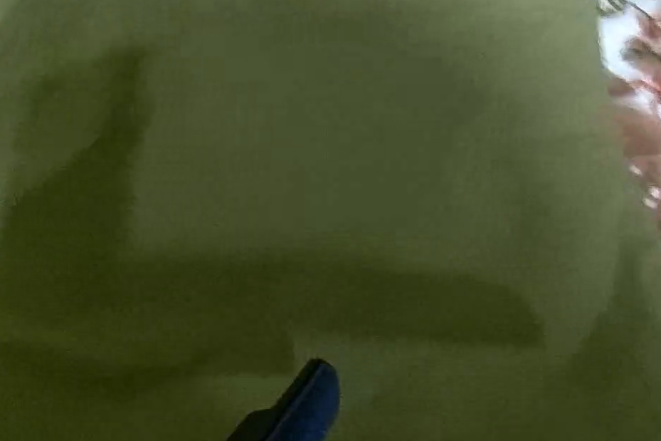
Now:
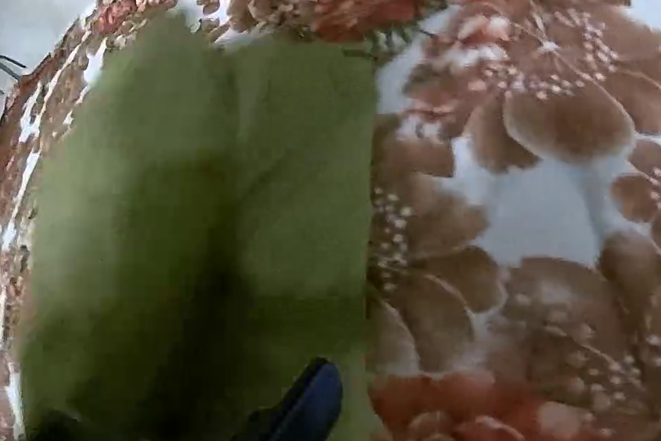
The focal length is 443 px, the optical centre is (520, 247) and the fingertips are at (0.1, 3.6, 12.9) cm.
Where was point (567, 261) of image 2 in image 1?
out of view
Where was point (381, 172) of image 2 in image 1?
[616, 136]
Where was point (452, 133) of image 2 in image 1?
out of view
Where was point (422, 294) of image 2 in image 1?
out of view
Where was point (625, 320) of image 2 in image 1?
out of view
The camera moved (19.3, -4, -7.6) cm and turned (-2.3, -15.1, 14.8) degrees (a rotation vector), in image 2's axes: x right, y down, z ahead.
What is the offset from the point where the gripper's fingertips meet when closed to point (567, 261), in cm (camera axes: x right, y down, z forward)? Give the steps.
Match in image 1: out of view, so can't triangulate
Estimated depth ≈ 25.5 cm
Right of the camera = (x − centre x) × depth ÷ focal length = (567 − 520) × 25.5 ÷ 443 = 2.7 cm
Down from the camera = (y − centre y) × depth ÷ focal length = (261 − 247) × 25.5 ÷ 443 = 0.8 cm
Offset = (right, down, depth) − fingertips = (2.7, 0.8, 25.5) − (0.1, 3.6, 12.9) = (2.6, -2.8, 12.6) cm
If I closed now, would that point be between the fingertips? no
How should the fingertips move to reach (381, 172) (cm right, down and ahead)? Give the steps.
Match in image 1: (616, 136)
Lens distortion: small
Corrected for the turn = (616, 136) rotated by (2.3, 15.1, -14.8) degrees = (711, 67)
Parallax in x = 711 − 381 = 330 px
Pixels from centre = 711 − 520 = 191 px
Depth = (focal length × move right − pixels from centre × move ahead) ÷ parallax = (443 × 19.3 − 191 × (-7.6)) ÷ 330 = (8549.9 − (-1451.6)) ÷ 330 = 10001.5 ÷ 330 = 30.3 cm
Right of the camera ≈ -10.0 cm
Down from the camera ≈ -5.4 cm
Offset = (right, down, depth) − fingertips = (-10.0, -5.4, 30.3) − (0.1, 3.6, 12.9) = (-10.1, -9.0, 17.4) cm
If I closed now, would that point be between the fingertips? no
